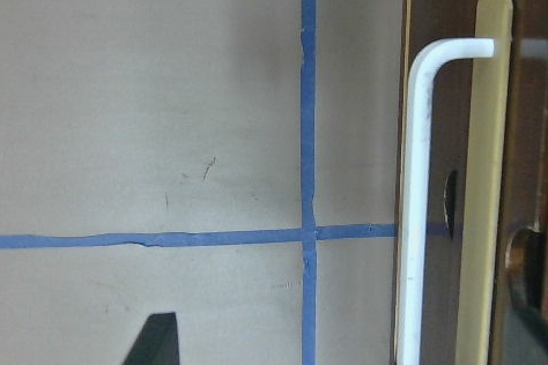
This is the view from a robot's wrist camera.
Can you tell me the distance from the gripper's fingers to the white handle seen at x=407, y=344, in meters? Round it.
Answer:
0.09
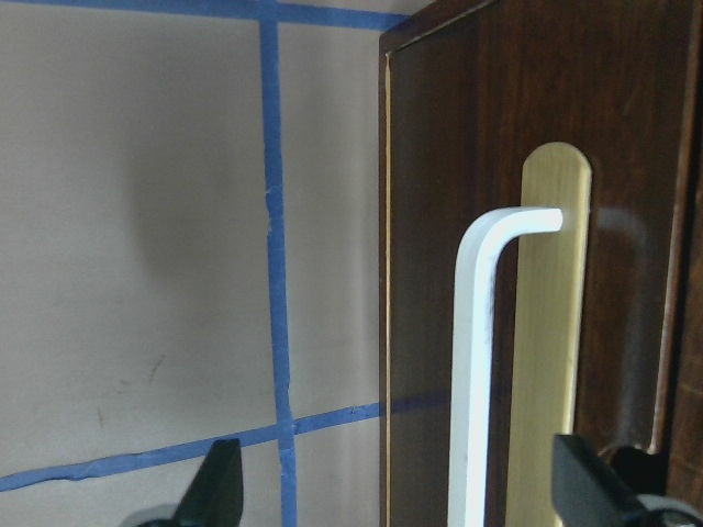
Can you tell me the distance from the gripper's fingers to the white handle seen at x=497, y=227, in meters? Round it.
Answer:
0.08
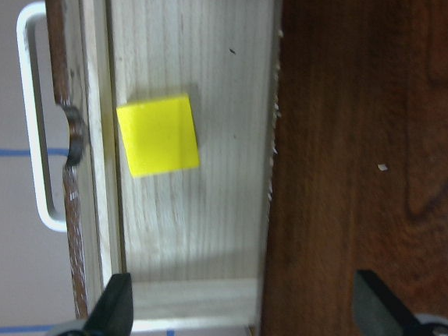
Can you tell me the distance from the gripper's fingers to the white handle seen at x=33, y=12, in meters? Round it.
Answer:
0.21
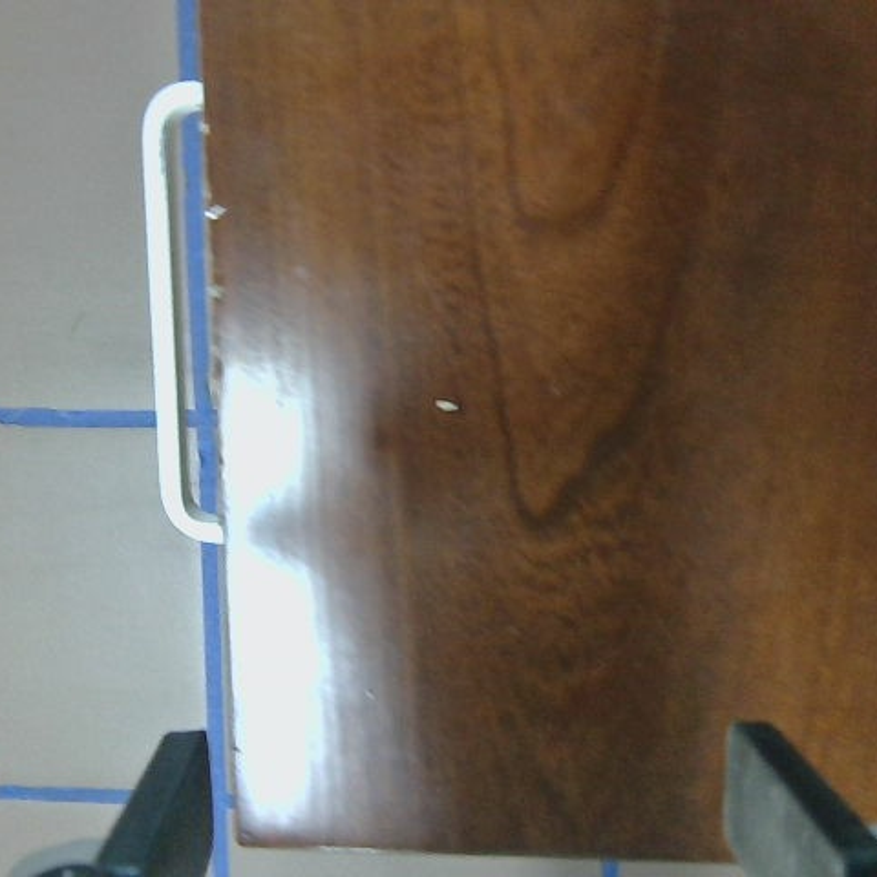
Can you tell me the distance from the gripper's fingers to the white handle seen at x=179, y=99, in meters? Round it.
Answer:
0.24
